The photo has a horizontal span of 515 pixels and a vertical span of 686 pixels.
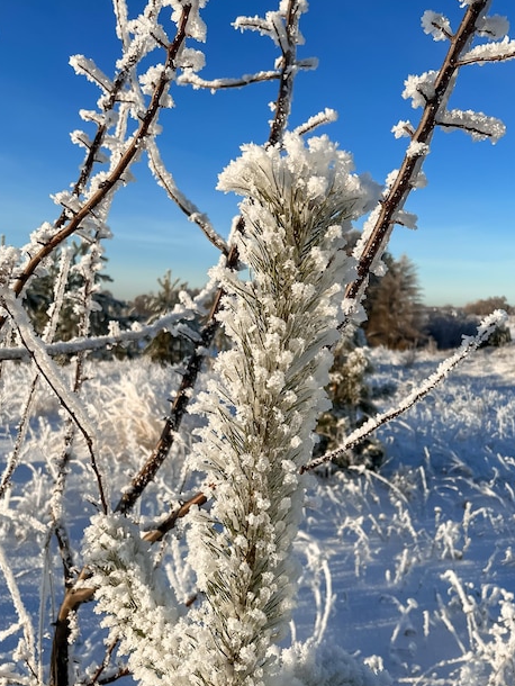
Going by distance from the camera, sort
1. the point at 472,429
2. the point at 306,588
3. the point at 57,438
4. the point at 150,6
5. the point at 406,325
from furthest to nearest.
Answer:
1. the point at 406,325
2. the point at 472,429
3. the point at 57,438
4. the point at 306,588
5. the point at 150,6

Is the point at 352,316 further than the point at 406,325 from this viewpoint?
No

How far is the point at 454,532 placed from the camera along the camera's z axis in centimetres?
384

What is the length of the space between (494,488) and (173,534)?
18.4ft

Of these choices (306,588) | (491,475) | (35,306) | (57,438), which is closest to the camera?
(306,588)

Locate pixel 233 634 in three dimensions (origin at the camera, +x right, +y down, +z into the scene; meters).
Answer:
(-0.02, 0.27, 0.50)

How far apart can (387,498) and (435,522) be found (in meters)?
0.64

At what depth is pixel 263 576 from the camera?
1.56ft

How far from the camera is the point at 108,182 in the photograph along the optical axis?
0.78 metres

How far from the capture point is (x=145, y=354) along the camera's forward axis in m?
12.0

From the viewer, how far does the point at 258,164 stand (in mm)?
412

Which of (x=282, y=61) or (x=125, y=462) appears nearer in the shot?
(x=282, y=61)

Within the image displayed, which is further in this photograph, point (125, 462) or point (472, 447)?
point (472, 447)

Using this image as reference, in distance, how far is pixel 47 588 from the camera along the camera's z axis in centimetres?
147

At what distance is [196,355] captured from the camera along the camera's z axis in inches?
45.7

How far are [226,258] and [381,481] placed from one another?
492 centimetres

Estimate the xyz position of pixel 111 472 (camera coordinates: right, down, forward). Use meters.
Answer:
(-1.29, 1.15, 4.69)

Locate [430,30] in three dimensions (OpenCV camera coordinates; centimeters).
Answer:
(22, -40, 67)

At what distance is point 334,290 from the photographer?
43 cm

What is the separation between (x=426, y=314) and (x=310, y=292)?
24.4 meters

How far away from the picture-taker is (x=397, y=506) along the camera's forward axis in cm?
476

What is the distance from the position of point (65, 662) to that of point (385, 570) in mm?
2853

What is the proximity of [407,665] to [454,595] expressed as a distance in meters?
0.85
